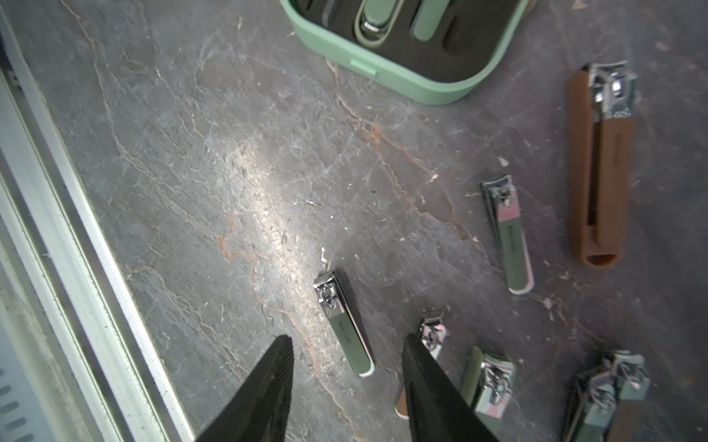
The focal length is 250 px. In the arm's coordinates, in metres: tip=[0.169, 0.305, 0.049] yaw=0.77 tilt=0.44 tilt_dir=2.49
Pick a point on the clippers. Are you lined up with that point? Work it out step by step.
Clippers: pixel (343, 323)
Spot straight below the gripper: (353, 318)
Offset right in the image ≈ -0.005 m
Offset up in the image ≈ -0.002 m
Image right, in the arm's axes = (cos(yaw), sin(yaw)) = (cos(0.77), sin(0.77)) = (0.718, 0.696)
Image up, in the arm's axes = (-sin(yaw), cos(yaw)) = (-0.696, 0.718)
Move = offset right * image right + offset up * image up = -0.005 * (0.718, 0.696) + (-0.002) * (-0.696, 0.718) = (-0.002, -0.005) m
New position = tip + move = (0.169, 0.305) + (-0.002, -0.005) = (0.167, 0.300) m
Distance to move = sqrt((-0.002)^2 + (-0.005)^2) = 0.005 m
Lined up (within 0.02 m)? 0.005 < 0.02, so yes
